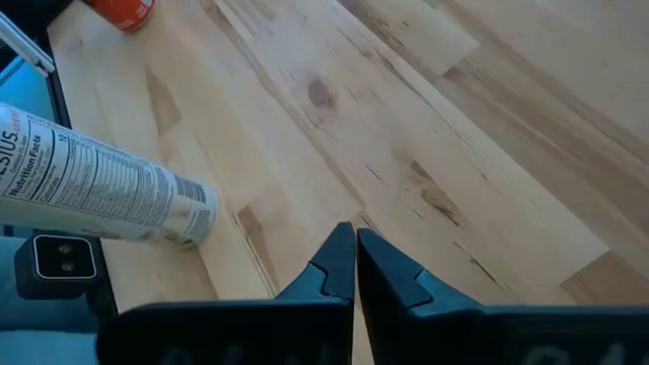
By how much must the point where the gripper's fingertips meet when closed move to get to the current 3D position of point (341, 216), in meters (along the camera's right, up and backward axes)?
(-0.003, -0.006, -0.121)

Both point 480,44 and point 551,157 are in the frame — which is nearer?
point 551,157

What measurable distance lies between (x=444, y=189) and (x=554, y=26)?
130 mm

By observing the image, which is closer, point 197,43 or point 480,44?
point 480,44

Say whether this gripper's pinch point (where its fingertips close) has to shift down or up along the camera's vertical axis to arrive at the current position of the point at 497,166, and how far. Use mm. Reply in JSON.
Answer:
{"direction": "up", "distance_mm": 28}

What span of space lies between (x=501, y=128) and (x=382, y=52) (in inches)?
4.25

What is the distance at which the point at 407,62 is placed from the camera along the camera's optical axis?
247mm

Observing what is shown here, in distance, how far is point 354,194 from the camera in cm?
23.2

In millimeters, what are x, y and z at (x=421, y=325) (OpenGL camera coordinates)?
(14, -23, -52)

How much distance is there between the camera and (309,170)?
251 millimetres

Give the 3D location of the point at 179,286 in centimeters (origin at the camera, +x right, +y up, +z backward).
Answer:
(-12.2, -8.5, -26.5)

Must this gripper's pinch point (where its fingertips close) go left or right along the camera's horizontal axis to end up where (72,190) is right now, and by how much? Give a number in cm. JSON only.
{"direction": "left", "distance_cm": 14.8}

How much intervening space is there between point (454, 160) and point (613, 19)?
0.13 metres

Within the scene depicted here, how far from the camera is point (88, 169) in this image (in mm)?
179

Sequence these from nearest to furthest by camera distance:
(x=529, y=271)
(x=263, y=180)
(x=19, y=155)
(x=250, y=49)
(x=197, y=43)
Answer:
(x=19, y=155) < (x=529, y=271) < (x=263, y=180) < (x=250, y=49) < (x=197, y=43)

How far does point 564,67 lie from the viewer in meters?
0.20

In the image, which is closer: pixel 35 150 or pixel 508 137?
pixel 35 150

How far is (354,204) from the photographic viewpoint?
229mm

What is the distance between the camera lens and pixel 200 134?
0.31m

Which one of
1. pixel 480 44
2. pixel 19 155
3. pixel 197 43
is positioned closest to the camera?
pixel 19 155

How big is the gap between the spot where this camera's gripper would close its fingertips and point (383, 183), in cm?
12.1

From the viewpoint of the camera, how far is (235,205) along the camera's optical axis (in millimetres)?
267

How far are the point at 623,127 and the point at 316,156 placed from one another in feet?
0.62

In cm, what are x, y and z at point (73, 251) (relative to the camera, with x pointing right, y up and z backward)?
(-22.5, -6.1, -28.4)

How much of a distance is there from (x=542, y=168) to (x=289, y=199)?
0.17 meters

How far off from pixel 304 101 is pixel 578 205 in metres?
0.20

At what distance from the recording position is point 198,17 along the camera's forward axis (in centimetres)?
36.1
